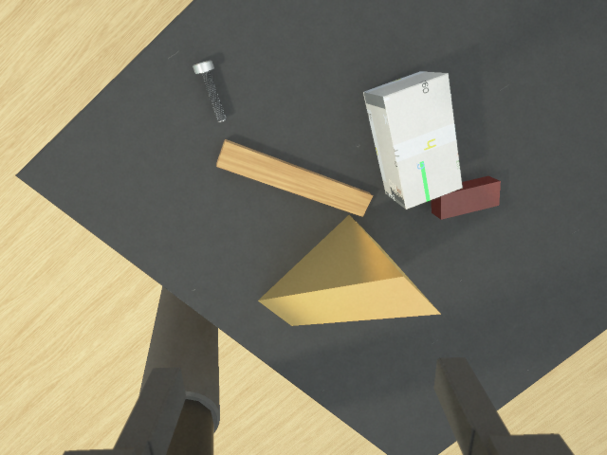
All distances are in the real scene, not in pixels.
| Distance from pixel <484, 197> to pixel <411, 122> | 0.133 m |
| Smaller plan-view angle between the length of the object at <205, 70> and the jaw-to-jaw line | 77 deg |
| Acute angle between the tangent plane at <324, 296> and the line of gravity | 47 deg |
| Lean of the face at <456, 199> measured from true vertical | 90 deg |
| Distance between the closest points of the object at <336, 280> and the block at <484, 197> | 0.064 m |
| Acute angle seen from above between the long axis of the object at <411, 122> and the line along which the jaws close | 75 deg |
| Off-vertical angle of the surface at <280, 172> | 90 deg |
